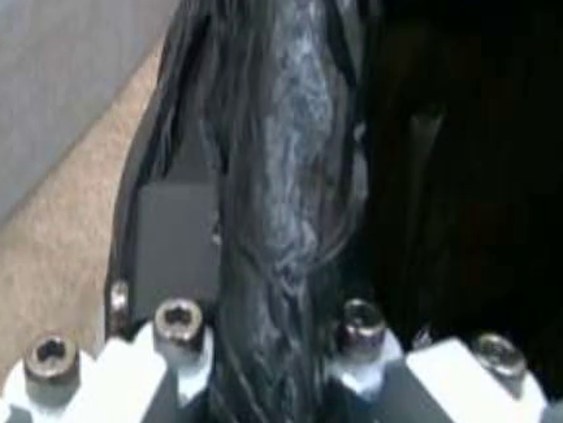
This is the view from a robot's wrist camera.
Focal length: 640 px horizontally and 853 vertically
Question: How far off is the spot at 174,189 from whoever took this picture (m)? Round it. Format: JSON
Answer: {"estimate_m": 0.12}

Question: How much distance separates the camera from the spot at 120,48 (m)? Round it. Format: JSON
Answer: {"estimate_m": 0.65}

Question: the spot at 432,90 further than 0.094 meters from cam
Format: JSON
Answer: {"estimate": true}

Question: I want to know how far the spot at 544,264 is from the camera. In m, please. Round it. Format: JSON
Answer: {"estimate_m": 0.27}

Question: Work out how far the spot at 432,90 is from the spot at 174,189. In m, please. Round it. Format: JSON
Answer: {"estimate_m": 0.13}

Question: How long would a straight line from the spot at 195,26 to the spot at 544,264 be (m)? Round it. Format: JSON
Answer: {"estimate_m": 0.18}

Question: how far between the spot at 471,182 and the spot at 120,48
In m, please. Round it. Format: JSON
Answer: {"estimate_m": 0.49}

Question: Which object, the spot at 471,182 or the spot at 195,26, has more distance to the camera? Format: JSON
Answer: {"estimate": "spot at 471,182"}

